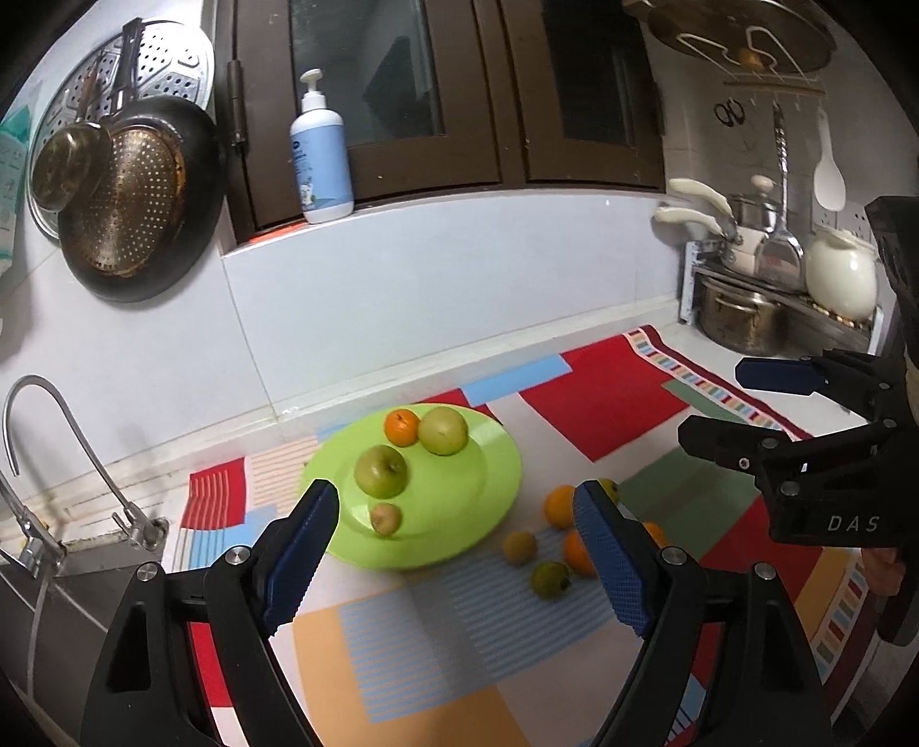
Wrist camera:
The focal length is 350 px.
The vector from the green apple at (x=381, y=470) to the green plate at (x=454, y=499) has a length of 2.8 inches.
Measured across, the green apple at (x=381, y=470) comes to 2.0 inches.
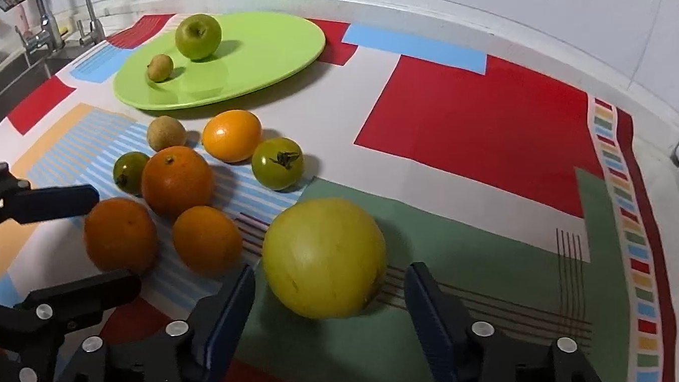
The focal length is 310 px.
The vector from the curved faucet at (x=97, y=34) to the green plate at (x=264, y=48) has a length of 14.8 inches.
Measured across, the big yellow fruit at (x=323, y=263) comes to 1.8 inches.
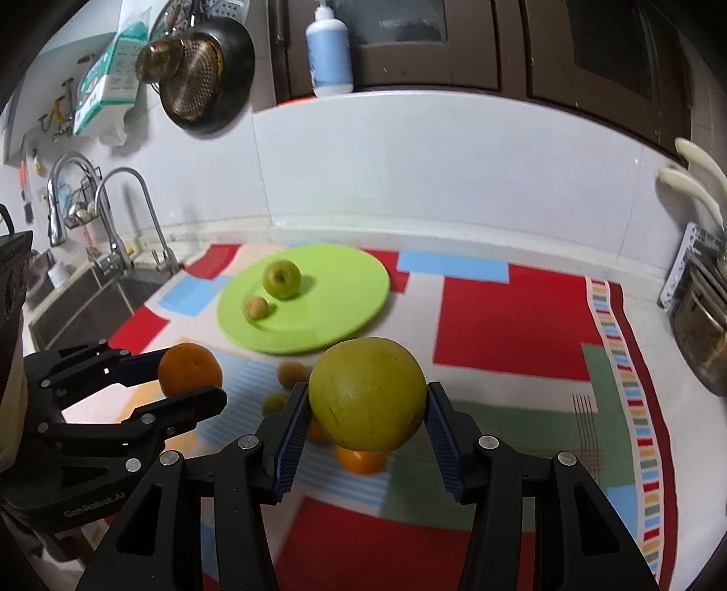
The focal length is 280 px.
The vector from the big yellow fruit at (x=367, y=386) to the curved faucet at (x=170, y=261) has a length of 21.7 inches.
